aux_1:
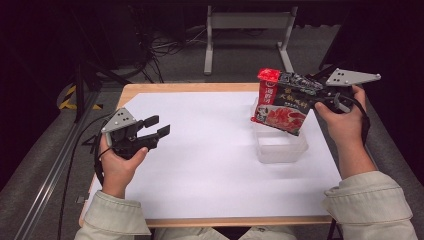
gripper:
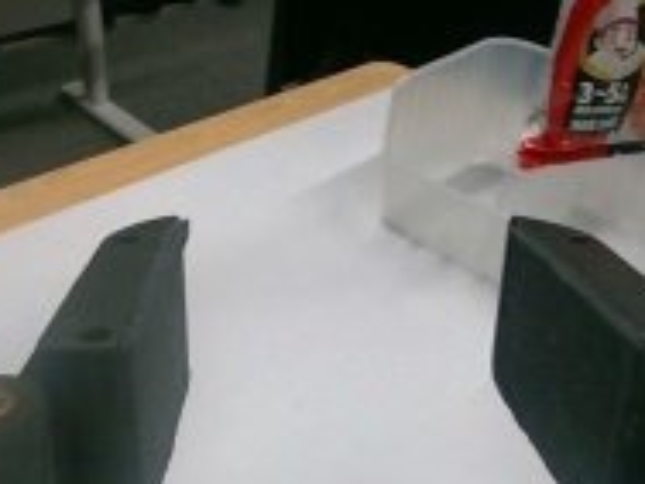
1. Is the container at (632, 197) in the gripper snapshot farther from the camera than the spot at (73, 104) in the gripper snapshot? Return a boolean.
false
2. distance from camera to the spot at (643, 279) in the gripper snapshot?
9.1 cm
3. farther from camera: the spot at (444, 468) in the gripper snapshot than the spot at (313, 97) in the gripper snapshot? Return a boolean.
false
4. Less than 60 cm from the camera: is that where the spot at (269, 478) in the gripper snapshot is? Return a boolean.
true
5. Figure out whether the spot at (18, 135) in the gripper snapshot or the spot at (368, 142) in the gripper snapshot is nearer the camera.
the spot at (368, 142) in the gripper snapshot
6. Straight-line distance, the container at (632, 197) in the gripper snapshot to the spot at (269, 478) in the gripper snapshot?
32.0 cm
